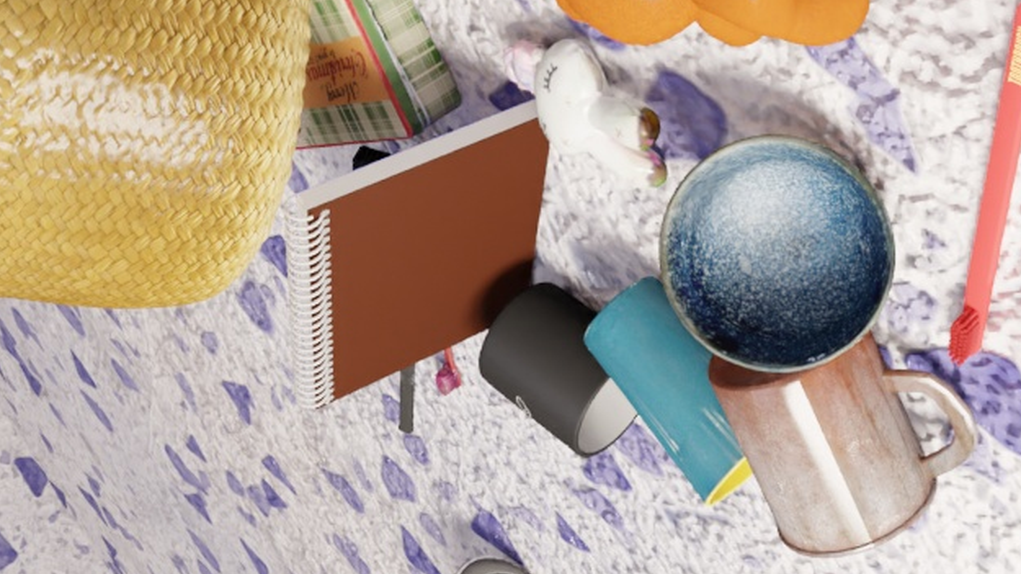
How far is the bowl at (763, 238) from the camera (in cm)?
74.3
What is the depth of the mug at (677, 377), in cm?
87.9
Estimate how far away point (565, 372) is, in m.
0.939
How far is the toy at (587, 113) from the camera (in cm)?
84.2
